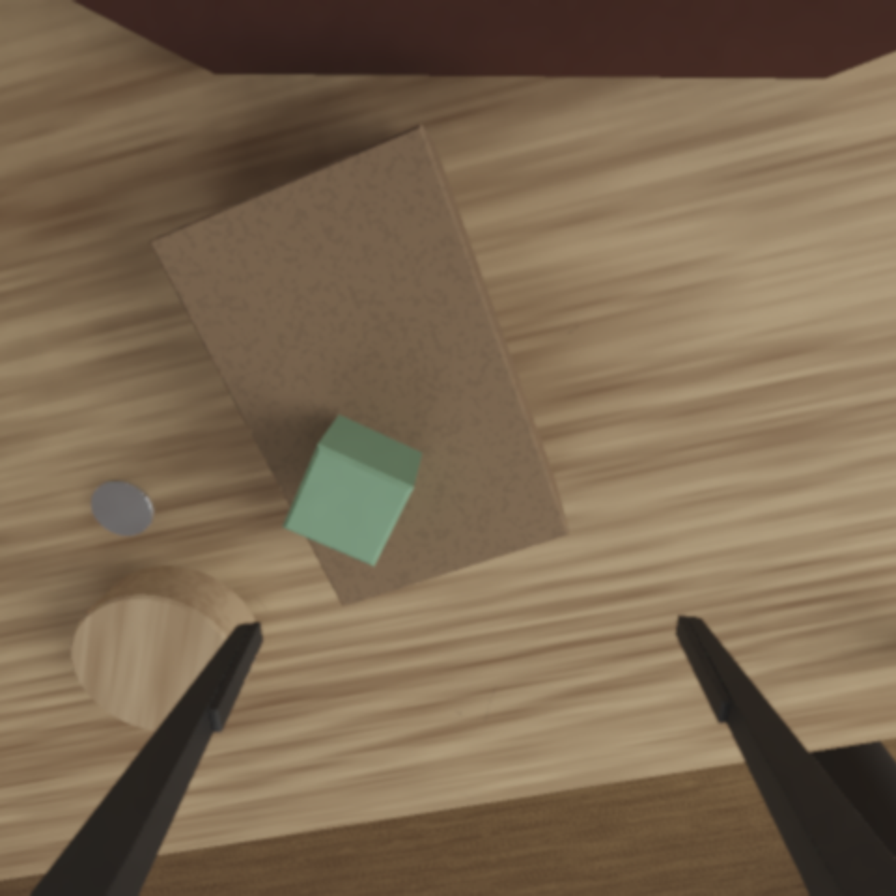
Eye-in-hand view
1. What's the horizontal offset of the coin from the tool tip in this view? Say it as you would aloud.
Left by twelve centimetres
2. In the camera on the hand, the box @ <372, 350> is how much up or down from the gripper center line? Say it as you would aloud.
Up by four centimetres
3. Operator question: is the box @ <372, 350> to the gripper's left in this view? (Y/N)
Y
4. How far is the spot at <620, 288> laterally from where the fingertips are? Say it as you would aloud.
Right by five centimetres
